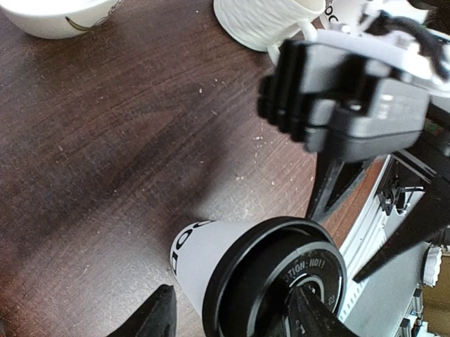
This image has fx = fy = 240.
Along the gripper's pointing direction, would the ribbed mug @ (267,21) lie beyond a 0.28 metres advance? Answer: nope
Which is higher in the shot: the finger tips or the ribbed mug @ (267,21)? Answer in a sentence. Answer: The ribbed mug @ (267,21) is higher in the shot.
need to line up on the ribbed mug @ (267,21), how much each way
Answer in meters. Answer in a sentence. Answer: Move the gripper 0.032 metres right and 0.143 metres up.
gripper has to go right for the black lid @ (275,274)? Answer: yep
